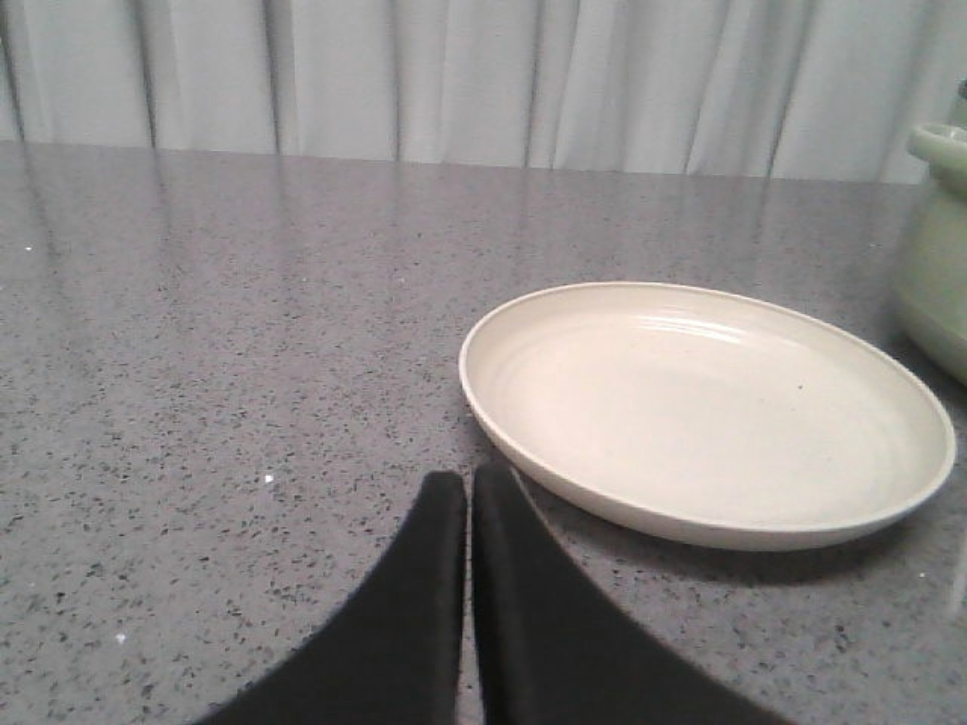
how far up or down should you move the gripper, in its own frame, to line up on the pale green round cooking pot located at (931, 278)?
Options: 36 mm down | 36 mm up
36 mm down
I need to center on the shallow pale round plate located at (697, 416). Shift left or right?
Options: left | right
right
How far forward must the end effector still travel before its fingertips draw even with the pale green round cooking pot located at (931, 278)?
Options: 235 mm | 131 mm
235 mm
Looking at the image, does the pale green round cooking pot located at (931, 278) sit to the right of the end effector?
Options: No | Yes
Yes
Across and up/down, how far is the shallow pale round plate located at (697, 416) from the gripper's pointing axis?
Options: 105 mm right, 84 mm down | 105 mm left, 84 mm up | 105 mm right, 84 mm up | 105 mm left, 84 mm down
105 mm right, 84 mm down
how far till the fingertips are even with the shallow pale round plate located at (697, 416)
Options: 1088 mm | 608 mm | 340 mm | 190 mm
190 mm
